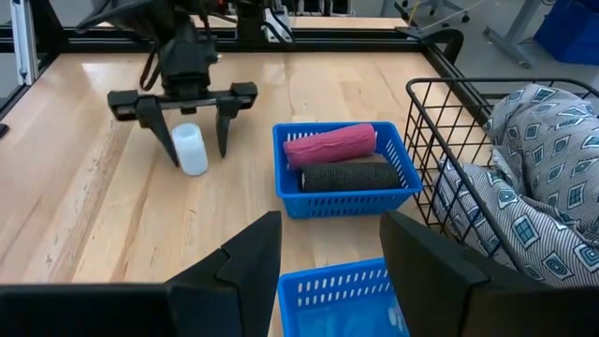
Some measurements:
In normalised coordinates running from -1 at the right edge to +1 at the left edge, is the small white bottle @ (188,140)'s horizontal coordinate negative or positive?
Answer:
positive
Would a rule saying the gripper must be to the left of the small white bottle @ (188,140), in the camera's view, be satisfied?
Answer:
no
